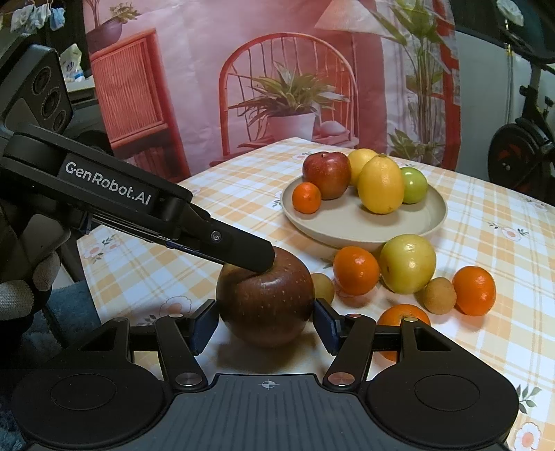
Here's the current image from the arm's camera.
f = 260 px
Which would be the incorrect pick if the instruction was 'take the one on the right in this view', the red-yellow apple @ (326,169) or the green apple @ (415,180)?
the red-yellow apple
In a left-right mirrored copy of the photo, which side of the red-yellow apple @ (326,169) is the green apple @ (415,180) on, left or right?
left
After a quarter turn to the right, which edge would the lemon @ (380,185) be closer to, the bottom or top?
bottom
